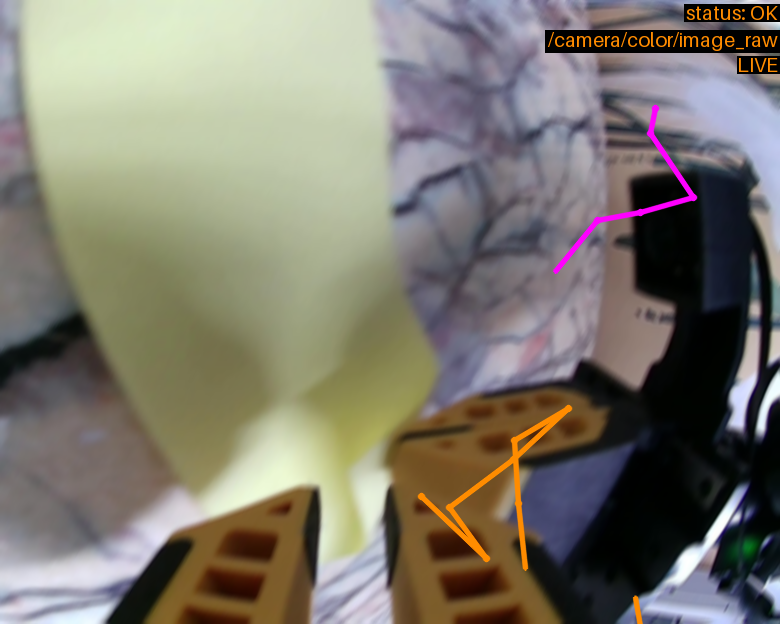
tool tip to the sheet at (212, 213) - 7 cm
